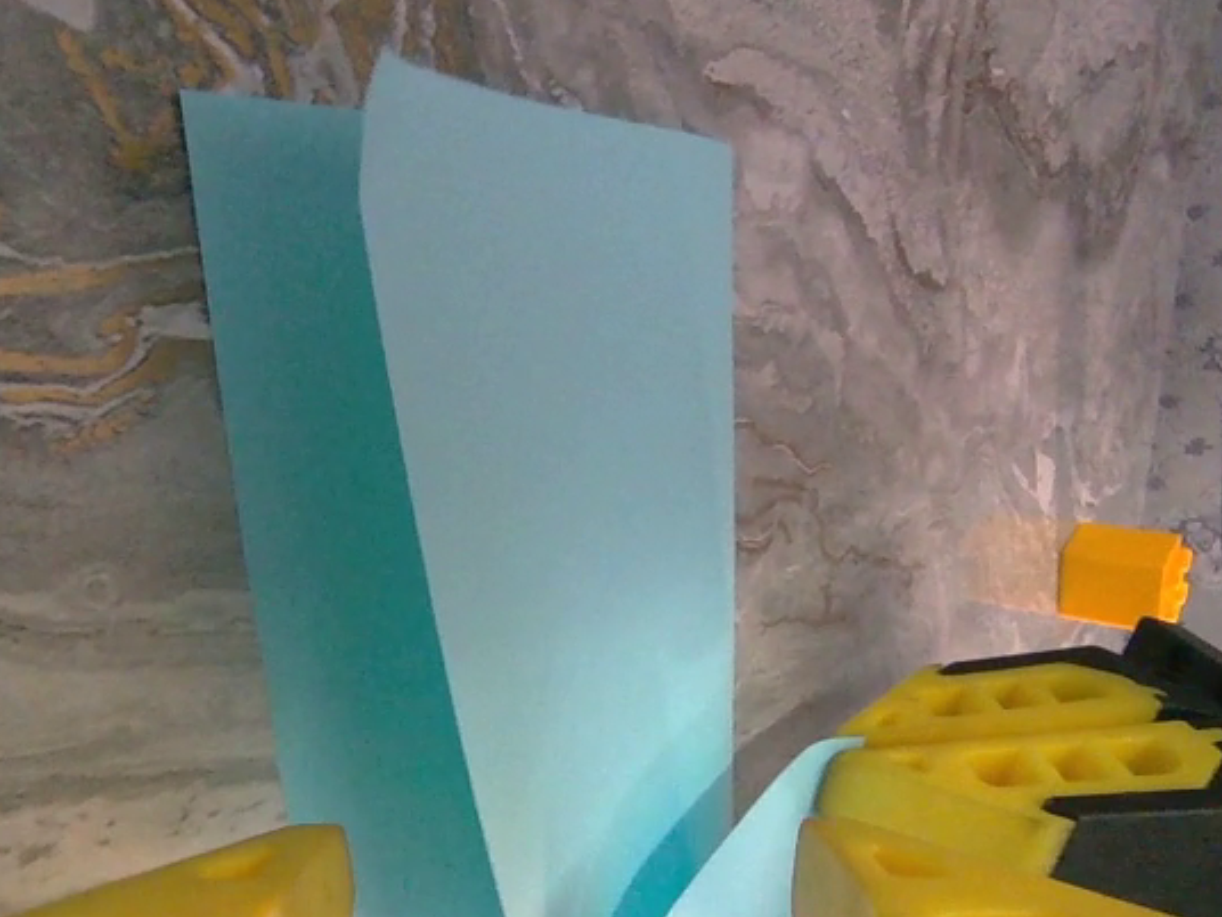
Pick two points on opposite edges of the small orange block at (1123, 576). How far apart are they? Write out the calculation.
True span ≈ 4.2 cm
Opposite edges: (1118, 625), (1129, 527)
Apparent span = sqrt((1129 - 1118)^2 + (625 - 527)^2) = 99 px
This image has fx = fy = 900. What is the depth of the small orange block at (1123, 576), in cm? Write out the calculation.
Depth = focal length * true span / apparent span = 900 * 4.2 / 99 = 38.2 cm
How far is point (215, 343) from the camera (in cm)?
9.1
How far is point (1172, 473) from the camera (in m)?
0.570
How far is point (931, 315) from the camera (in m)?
0.234
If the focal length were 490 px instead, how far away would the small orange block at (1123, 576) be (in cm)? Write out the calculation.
Depth = focal length * true span / apparent span = 490 * 4.2 / 99 = 20.8 cm
